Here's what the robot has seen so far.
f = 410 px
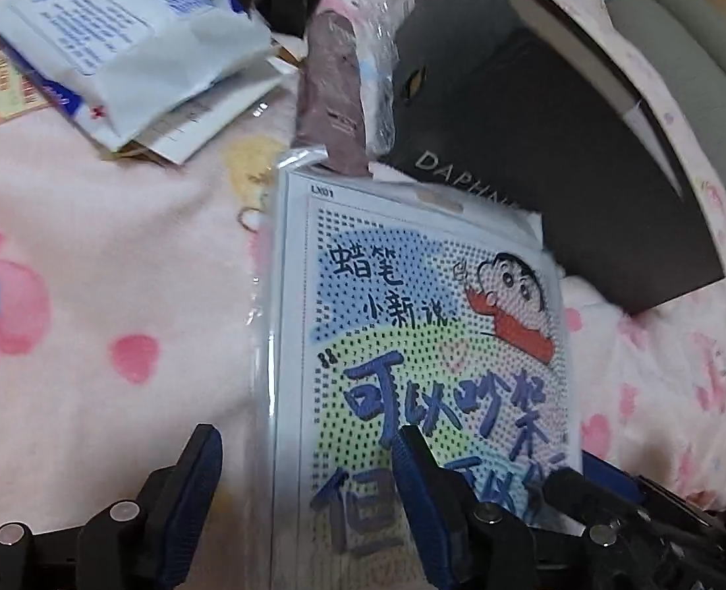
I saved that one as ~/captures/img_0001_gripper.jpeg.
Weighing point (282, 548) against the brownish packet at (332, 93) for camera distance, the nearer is point (282, 548).
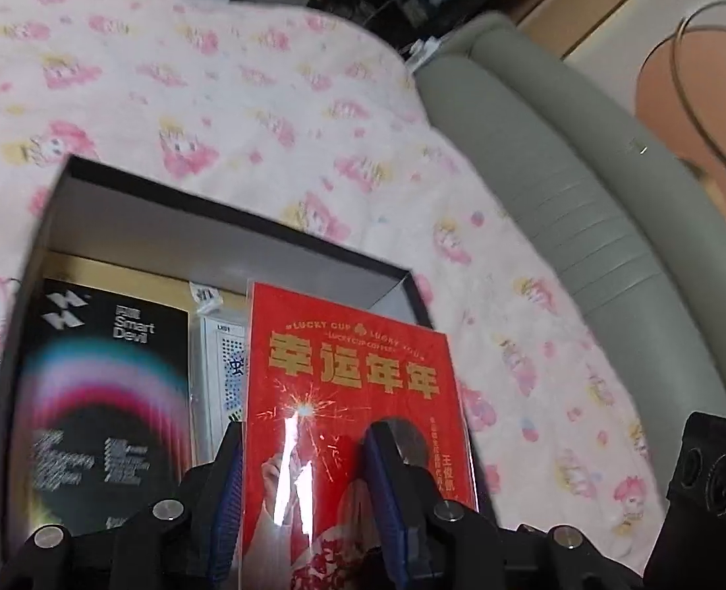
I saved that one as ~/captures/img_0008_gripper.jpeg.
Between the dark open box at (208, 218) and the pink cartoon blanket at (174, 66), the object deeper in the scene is the pink cartoon blanket.
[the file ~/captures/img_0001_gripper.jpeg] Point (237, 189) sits 15.4 centimetres from the camera.
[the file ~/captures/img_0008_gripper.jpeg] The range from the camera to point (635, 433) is 55.0 centimetres.
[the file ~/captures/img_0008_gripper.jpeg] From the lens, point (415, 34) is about 176.3 centimetres away.
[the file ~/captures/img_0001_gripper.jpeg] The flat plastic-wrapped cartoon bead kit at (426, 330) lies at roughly 16.5 centimetres from the camera.
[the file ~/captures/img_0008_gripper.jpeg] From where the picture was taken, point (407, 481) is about 9.4 centimetres away.
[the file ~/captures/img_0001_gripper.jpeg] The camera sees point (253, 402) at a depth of 12.7 centimetres.
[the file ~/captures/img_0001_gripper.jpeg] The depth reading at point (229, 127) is 16.2 centimetres.
